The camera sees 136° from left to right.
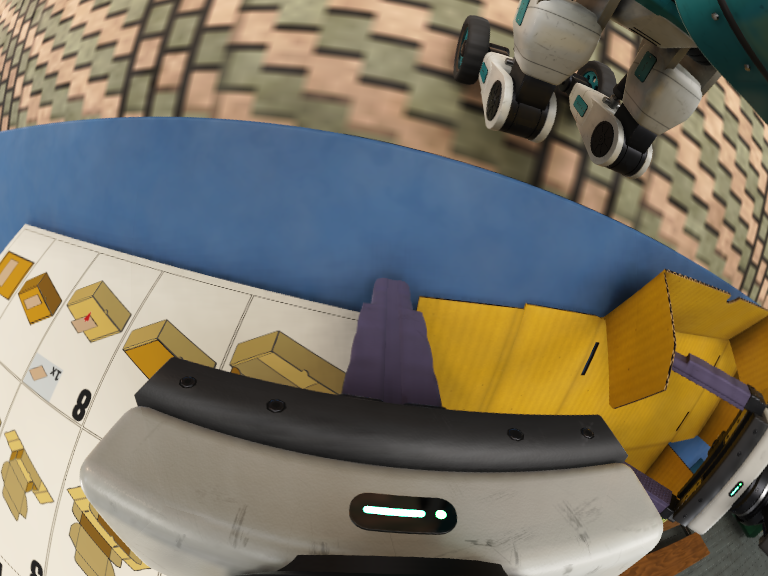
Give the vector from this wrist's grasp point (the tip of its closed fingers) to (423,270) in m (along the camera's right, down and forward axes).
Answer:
(0.023, -0.017, 0.007)

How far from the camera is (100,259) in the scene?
20.0cm

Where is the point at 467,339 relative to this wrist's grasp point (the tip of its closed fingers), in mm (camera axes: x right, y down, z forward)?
(57, 32, 21)

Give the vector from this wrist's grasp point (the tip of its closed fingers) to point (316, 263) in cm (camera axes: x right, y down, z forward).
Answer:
(-4.9, -2.2, 0.7)

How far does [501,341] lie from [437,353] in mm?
50

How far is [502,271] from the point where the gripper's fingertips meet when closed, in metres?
0.081

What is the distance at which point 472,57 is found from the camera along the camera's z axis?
63.2 cm

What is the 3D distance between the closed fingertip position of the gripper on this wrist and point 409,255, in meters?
0.030

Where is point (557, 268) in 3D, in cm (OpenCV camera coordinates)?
(12.6, -1.4, 21.1)

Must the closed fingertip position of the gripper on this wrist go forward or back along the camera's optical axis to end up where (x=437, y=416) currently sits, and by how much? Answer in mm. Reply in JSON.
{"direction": "back", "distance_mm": 134}

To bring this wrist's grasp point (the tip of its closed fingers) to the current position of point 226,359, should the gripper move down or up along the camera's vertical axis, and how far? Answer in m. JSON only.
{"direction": "down", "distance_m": 0.039}

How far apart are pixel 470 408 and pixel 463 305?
0.097 metres

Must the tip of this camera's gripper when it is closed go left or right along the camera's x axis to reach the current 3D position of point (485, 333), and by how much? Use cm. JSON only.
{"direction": "right", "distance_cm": 7.1}

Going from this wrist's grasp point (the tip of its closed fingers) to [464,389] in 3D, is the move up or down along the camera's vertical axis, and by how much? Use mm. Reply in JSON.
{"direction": "down", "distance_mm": 76}

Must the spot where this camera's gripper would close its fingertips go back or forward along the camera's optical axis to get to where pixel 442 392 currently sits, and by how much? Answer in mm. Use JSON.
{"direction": "forward", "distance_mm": 38}

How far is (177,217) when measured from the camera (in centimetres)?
20.4

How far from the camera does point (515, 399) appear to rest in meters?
0.249

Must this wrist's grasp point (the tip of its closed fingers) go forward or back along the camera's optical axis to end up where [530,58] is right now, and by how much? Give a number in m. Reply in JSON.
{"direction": "forward", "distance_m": 0.176}

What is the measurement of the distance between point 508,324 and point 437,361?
60 mm

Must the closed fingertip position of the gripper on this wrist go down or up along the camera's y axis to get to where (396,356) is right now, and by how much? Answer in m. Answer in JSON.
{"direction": "down", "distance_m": 0.020}
